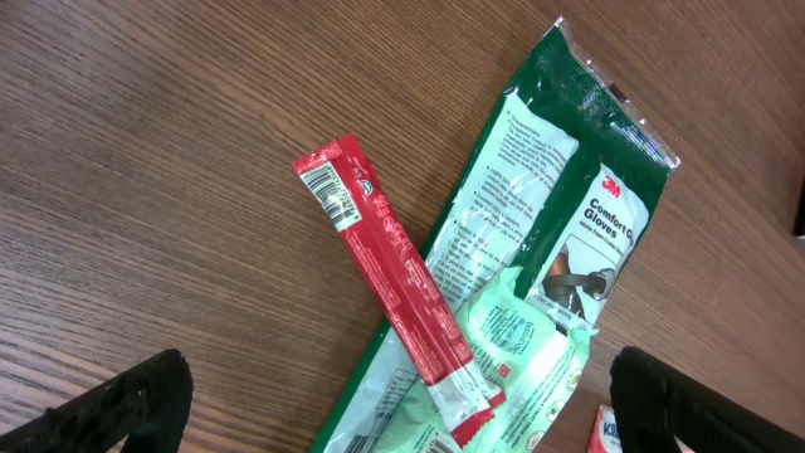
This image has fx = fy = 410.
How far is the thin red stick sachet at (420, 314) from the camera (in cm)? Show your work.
Actual size ≈ 15.0 cm
Opposite edges: (322, 148), (484, 421)
Size in the image = √((484 - 322)² + (421 - 148)²) = 317 px
Depth = focal length × actual size / size in the image = 410 × 15.0 / 317 = 19.4 cm
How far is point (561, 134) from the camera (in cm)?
23.1
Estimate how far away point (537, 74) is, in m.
0.224
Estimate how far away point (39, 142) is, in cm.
15.5
